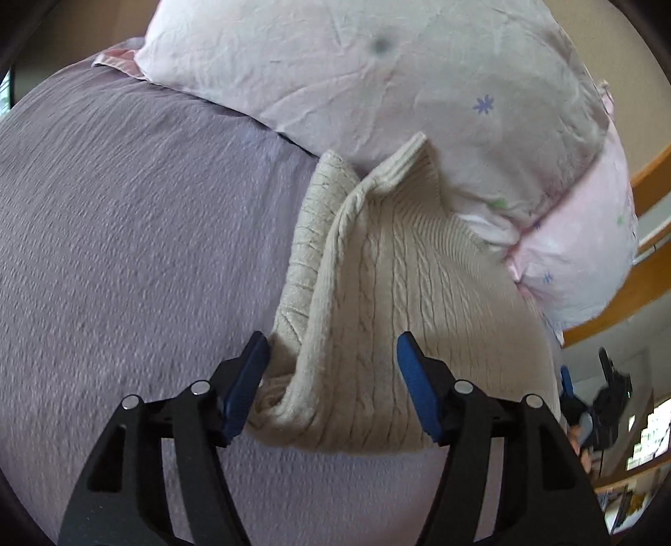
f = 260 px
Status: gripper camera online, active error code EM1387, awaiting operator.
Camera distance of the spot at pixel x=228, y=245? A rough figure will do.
14 centimetres.
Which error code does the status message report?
EM1387
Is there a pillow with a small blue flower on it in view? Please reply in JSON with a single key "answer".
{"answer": "yes"}
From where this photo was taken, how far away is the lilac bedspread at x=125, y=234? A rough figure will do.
Its depth is about 10 centimetres.
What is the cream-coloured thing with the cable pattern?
It is a folded knitted garment or cloth, possibly a sweater.
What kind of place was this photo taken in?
On a bed in a room
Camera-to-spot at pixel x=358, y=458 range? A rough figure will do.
Roughly 12 centimetres.
